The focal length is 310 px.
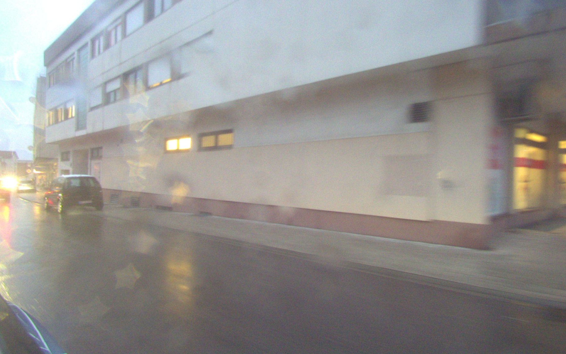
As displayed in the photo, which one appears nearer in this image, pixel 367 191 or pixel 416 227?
pixel 416 227

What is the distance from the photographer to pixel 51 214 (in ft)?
41.2

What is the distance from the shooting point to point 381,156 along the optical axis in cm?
730

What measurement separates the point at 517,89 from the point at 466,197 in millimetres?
3154

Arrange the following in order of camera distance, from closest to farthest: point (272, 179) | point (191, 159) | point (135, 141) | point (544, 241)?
point (544, 241)
point (272, 179)
point (191, 159)
point (135, 141)

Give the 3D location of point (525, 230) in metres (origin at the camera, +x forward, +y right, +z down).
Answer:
(7.54, 5.89, 1.26)

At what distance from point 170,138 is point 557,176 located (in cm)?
1473

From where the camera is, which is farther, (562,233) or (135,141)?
(135,141)

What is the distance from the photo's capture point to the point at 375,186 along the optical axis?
739cm

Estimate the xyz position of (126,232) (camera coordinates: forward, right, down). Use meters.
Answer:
(16.04, -8.26, 2.83)

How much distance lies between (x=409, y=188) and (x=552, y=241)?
2986mm

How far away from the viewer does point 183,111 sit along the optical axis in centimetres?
1137

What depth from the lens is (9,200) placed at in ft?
67.2

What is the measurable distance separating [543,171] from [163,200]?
1492 cm

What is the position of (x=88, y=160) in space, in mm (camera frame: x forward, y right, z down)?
(20294, -13006, -1087)

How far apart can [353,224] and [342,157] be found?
5.55ft

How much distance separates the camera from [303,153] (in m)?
8.77

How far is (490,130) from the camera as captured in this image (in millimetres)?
5913

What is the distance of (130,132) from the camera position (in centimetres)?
1630

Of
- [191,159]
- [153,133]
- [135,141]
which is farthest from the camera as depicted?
[135,141]

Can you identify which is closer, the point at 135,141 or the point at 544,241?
the point at 544,241

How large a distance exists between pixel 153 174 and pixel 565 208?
16.2 metres

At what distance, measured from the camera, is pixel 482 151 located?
5984mm
